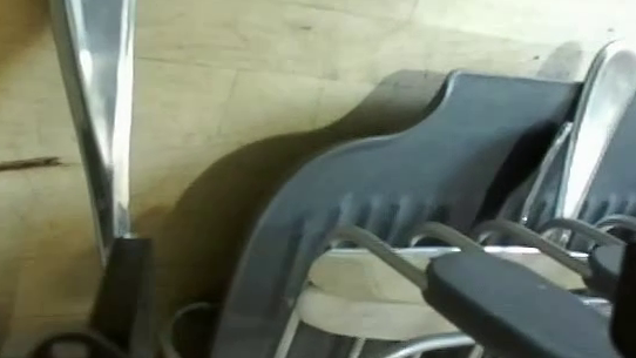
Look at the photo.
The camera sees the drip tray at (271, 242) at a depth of 10.6 inches.
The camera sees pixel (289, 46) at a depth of 10.6 inches.
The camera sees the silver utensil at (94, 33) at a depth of 8.5 inches.
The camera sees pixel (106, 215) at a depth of 8.9 inches.
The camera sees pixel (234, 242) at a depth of 11.8 inches.
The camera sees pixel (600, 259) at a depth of 9.9 inches.
